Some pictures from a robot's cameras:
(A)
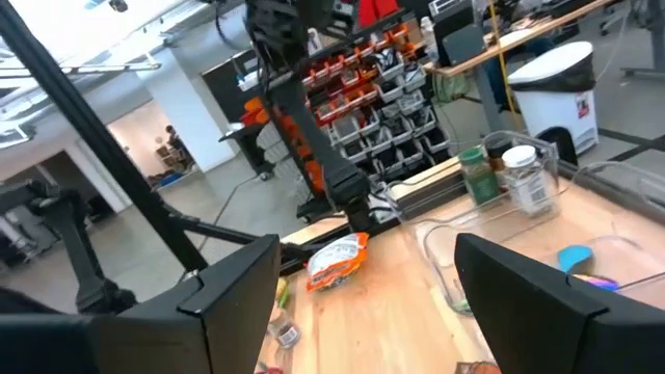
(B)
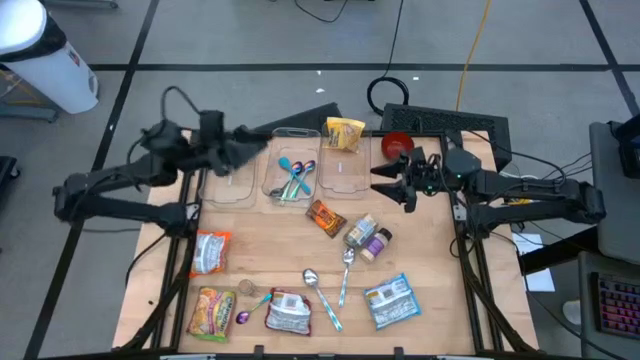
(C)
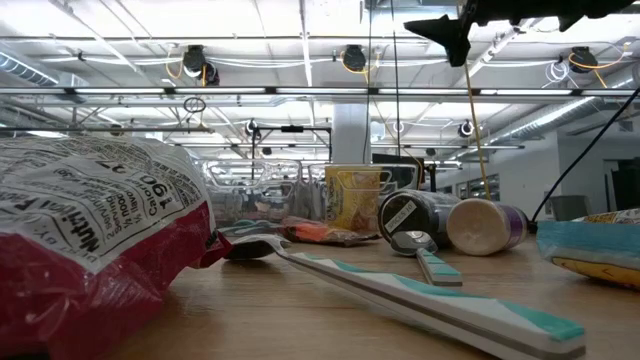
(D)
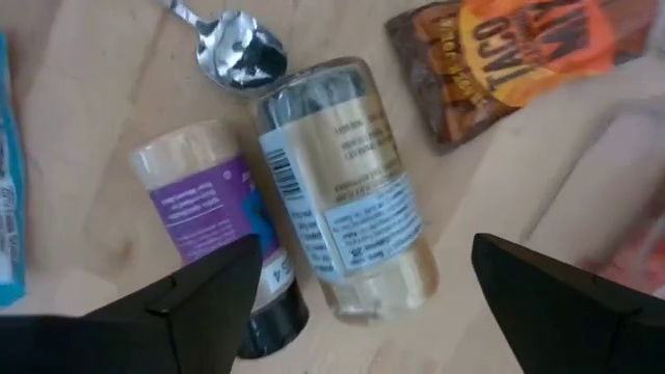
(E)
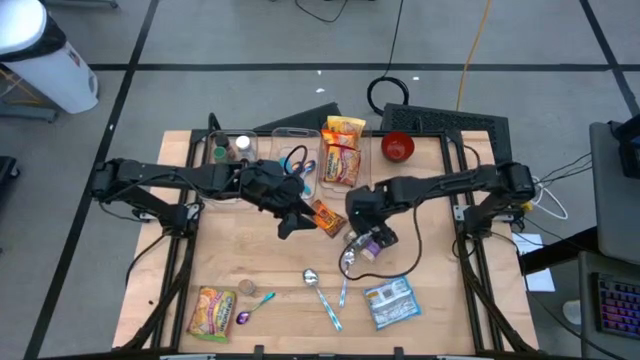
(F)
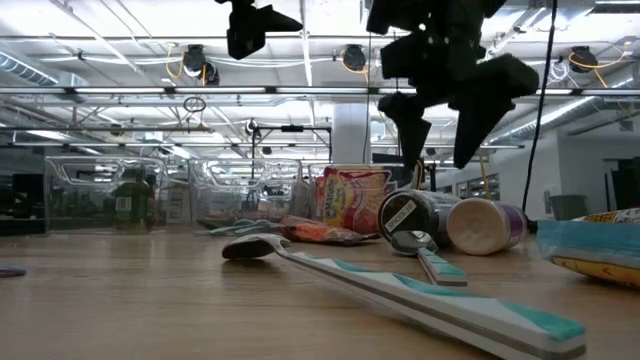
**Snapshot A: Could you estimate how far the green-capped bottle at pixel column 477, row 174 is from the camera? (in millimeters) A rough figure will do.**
approx. 582 mm

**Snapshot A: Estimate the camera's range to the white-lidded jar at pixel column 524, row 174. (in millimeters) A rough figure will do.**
approx. 508 mm

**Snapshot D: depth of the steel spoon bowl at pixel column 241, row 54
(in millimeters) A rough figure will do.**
approx. 159 mm

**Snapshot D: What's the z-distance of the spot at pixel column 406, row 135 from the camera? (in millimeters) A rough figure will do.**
approx. 191 mm

